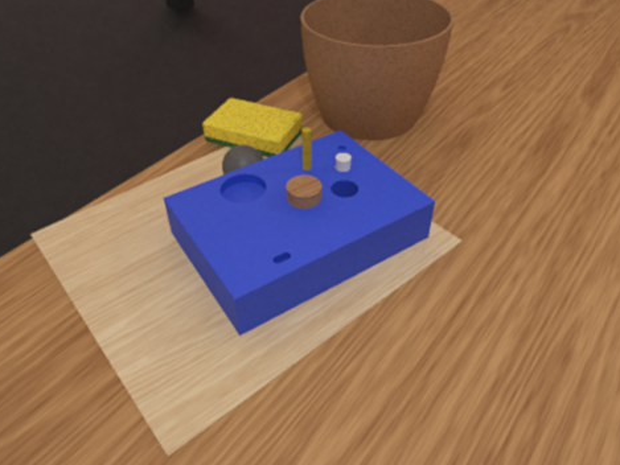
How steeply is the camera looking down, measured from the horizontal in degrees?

44 deg

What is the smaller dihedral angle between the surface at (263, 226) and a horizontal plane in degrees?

0 deg

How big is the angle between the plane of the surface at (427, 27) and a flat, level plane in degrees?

85 deg

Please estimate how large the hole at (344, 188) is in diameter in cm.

2.4cm

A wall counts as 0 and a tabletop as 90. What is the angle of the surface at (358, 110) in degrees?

13 deg

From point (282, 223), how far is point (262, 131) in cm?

16.9cm

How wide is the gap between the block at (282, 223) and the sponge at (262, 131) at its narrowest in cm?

4.2cm

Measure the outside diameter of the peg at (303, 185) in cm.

3.0cm

